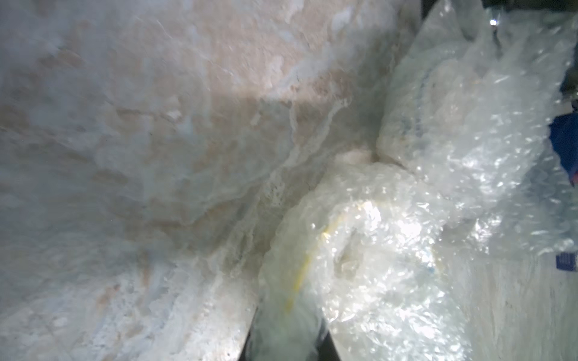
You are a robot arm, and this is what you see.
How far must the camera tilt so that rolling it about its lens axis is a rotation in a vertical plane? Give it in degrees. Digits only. 67
